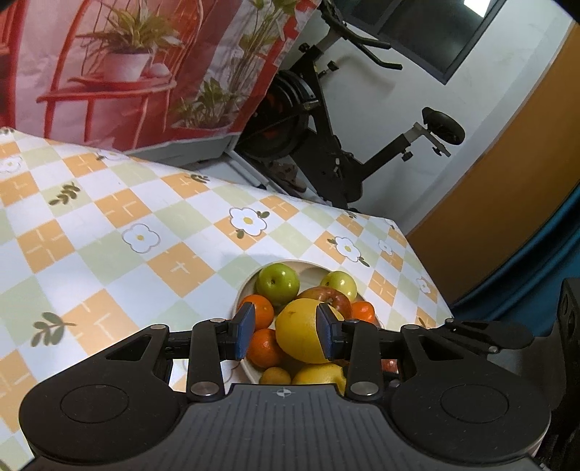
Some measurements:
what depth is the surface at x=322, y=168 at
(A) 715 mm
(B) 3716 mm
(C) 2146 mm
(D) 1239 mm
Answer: (D)
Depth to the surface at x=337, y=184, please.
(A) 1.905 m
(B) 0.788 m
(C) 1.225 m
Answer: (C)
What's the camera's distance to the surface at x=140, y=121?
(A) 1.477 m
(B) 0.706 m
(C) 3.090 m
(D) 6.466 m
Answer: (B)
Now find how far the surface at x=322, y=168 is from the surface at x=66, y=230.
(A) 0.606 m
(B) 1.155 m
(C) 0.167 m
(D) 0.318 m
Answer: (B)
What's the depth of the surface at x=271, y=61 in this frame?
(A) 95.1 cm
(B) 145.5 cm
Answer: (A)
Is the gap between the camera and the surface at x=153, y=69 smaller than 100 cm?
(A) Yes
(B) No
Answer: (A)
